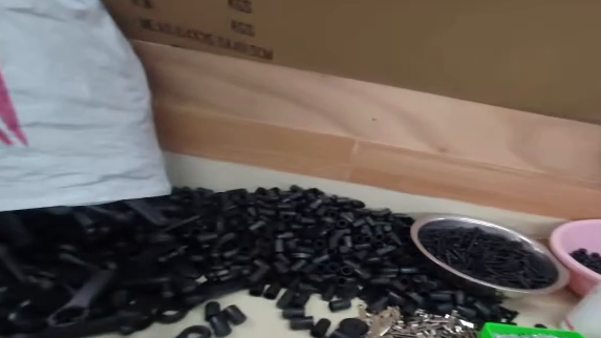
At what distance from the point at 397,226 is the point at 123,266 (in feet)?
1.468

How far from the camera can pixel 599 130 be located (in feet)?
1.700

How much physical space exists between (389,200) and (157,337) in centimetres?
49.3

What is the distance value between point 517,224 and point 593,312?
1.025 ft

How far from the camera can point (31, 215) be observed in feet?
1.507

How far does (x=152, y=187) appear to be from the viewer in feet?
1.841

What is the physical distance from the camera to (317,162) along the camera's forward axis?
0.674 metres

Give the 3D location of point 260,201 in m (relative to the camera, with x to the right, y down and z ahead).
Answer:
(-0.072, 0.085, 0.652)

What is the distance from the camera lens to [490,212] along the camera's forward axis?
0.627 meters

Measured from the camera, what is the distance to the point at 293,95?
640 mm

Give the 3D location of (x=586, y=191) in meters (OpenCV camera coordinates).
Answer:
(0.576, 0.050, 0.562)

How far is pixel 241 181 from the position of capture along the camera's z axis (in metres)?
0.740

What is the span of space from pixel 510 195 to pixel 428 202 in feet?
0.555

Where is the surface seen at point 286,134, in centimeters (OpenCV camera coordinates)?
(-1.9, -8.1, 67.3)

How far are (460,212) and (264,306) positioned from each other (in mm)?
472

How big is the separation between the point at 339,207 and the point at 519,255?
1.211 feet

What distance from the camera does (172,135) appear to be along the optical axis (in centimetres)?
78.5

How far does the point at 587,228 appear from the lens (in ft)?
1.907
